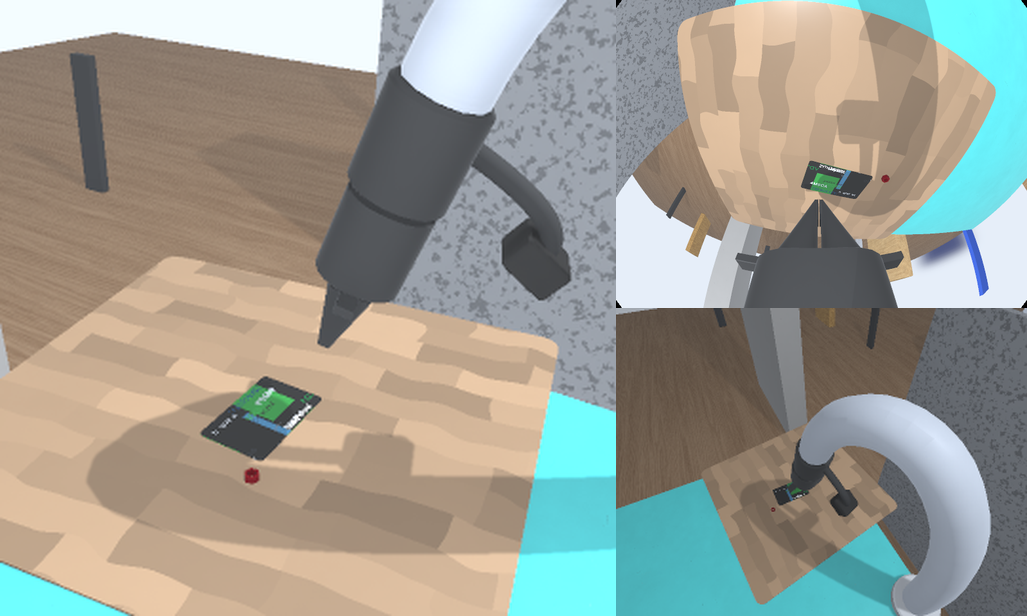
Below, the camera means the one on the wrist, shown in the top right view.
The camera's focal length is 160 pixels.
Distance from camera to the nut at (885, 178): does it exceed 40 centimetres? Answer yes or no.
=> no
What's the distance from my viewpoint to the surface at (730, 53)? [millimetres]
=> 108 millimetres
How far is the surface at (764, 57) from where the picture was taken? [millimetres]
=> 113 millimetres
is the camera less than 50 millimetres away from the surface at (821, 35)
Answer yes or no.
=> no
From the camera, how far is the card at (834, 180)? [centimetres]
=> 20.4 centimetres
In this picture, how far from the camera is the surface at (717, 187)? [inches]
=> 9.5 inches
